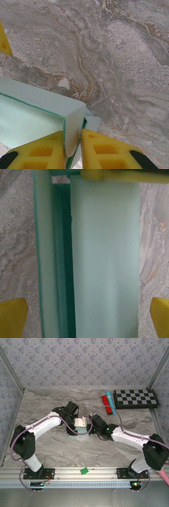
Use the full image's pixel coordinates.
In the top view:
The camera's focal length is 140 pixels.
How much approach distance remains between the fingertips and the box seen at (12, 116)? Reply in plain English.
The approach-axis offset between the TCP and the box seen at (12, 116) is 0.018m.

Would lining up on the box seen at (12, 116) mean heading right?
no

